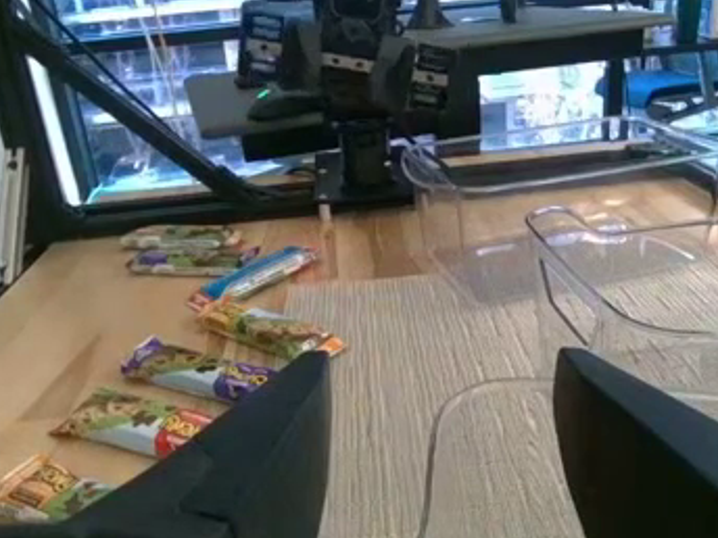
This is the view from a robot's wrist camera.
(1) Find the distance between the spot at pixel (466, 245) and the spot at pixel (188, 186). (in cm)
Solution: 36.2
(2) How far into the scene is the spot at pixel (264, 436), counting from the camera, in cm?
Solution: 7.5
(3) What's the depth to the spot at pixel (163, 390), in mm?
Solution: 462
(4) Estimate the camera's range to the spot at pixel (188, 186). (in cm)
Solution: 81.7
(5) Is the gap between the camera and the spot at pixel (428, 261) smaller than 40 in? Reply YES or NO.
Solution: YES
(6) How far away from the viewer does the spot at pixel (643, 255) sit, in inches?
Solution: 22.1
